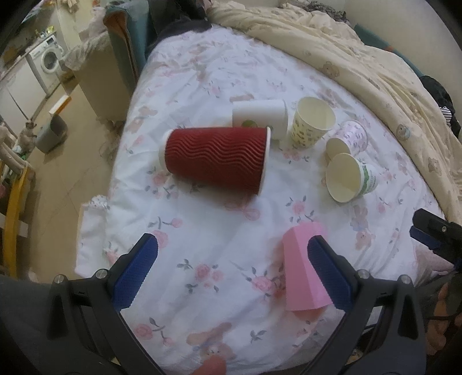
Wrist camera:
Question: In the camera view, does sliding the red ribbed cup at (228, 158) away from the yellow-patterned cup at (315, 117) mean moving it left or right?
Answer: left

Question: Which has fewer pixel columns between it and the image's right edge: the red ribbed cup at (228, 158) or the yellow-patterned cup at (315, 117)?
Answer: the yellow-patterned cup

